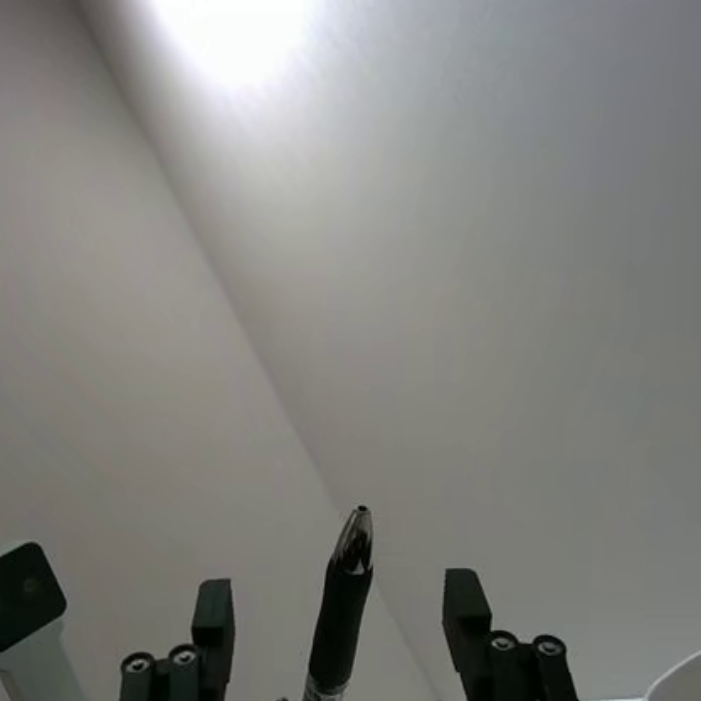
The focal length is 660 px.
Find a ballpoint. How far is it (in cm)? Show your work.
Position in the image: (337, 646)
Endpoints: (318, 618), (361, 626)
Size in the image = sqrt((361 - 318)^2 + (626 - 618)^2) = 44 px
Real size: about 1.1 cm
Distance from the camera = focal length * real size / size in the image = 660 * 1.1 / 44 = 16.5 cm
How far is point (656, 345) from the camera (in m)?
0.479
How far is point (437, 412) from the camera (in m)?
0.712
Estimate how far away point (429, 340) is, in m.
0.682
